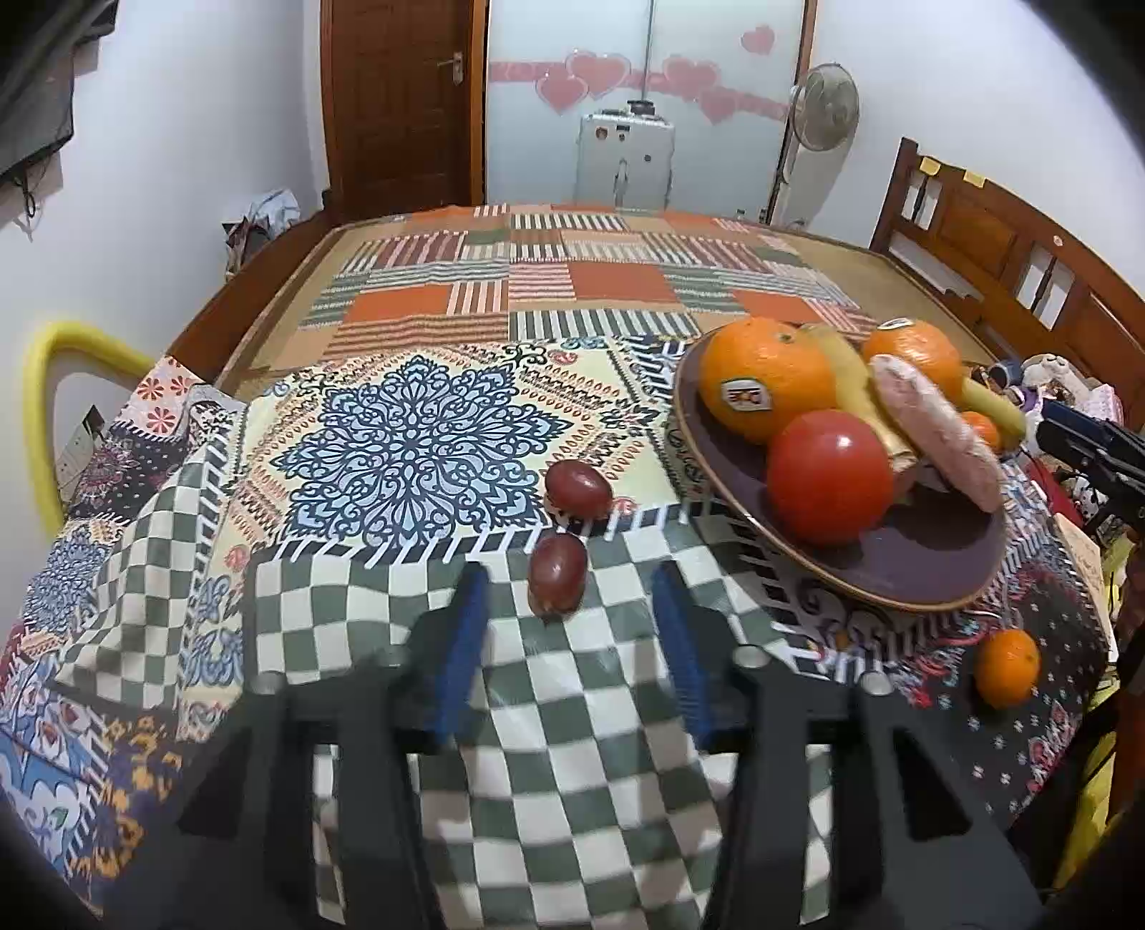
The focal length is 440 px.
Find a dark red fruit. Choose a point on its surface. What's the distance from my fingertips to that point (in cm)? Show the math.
Where the fingertips would meet: at (573, 576), depth ≈ 13.1 cm
Dark red fruit: at (557, 573), depth ≈ 13.8 cm
Forward = object depth - fingertip depth = 13.8 - 13.1 = 0.7 cm
Right of the fingertips ≈ -0.5 cm
Down from the fingertips ≈ 0.1 cm
Distance = √(forward² + right² + down²) = √(0.7² + (-0.5)² + 0.1²) = 0.9 cm
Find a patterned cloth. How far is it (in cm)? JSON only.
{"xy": [573, 752], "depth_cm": 10.8}
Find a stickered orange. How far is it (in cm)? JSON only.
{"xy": [766, 380], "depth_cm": 15.6}
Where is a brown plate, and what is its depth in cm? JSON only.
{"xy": [924, 566], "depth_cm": 13.8}
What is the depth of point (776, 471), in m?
0.143
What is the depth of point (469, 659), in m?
0.089
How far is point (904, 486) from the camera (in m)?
0.152
